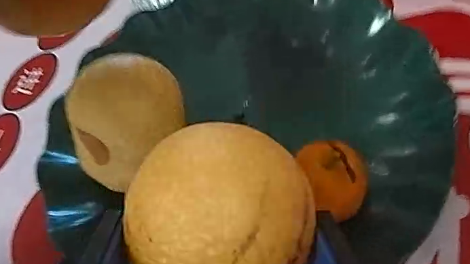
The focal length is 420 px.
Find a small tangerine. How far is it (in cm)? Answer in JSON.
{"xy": [334, 176], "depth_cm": 17.5}
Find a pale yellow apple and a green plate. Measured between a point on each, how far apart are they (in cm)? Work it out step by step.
Pale yellow apple: at (121, 113), depth ≈ 18.3 cm
Green plate: at (318, 52), depth ≈ 25.6 cm
Offset in the image plane ≈ 11.4 cm
Depth offset = 25.6 − 18.3 = 7.3 cm
Distance = √(offset in the image plane² + depth offset²) = √(11.4² + 7.3²) = 13.5 cm
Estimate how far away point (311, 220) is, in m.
0.113
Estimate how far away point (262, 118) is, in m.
0.238
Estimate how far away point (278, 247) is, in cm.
10.2
